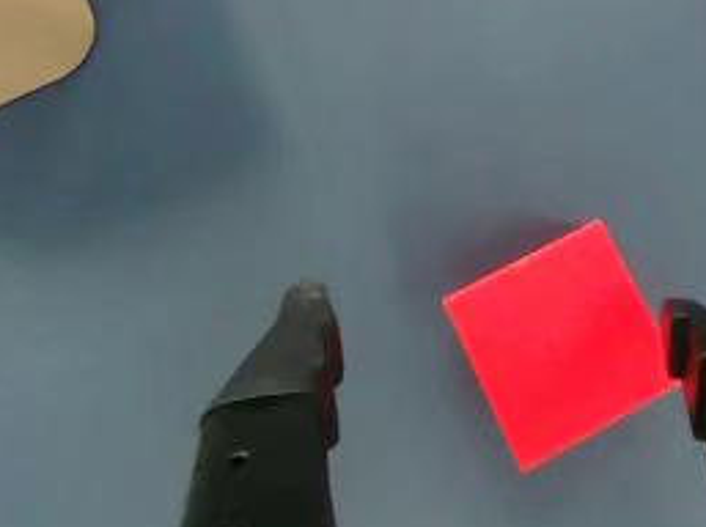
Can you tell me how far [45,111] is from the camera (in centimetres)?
22.2

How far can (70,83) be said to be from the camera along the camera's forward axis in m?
0.22

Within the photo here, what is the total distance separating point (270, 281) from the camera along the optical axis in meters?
0.21

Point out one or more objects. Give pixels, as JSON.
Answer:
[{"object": "red cube", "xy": [559, 341]}]

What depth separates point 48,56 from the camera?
0.714 ft

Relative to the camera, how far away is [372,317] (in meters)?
0.21

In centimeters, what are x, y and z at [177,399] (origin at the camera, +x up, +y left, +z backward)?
(-2.3, 3.0, -20.9)

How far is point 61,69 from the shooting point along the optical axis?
222 mm

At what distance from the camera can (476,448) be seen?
0.20 metres

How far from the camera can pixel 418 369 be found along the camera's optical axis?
20.7cm
